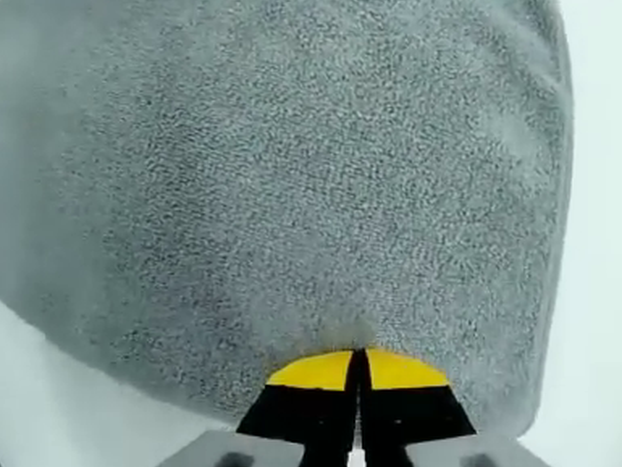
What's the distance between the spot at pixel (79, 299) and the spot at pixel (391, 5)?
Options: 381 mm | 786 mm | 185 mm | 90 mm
185 mm
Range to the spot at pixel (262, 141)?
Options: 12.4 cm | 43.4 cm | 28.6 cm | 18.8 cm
12.4 cm
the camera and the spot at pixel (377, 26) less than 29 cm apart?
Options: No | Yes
Yes
